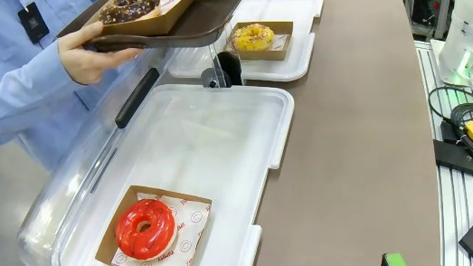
If the robot picked up the yellow sprinkled donut at 253,37 and carried it to the red-glazed donut at 146,232, would that object end up farther from the camera or closer to it than where it started?
closer

In terms of distance from the camera, is the yellow sprinkled donut at 253,37 closer or farther than the chocolate sprinkle donut at 130,6?
farther

From what you can see on screen, is the yellow sprinkled donut at 253,37 up or down from the red-glazed donut at 146,232?
up

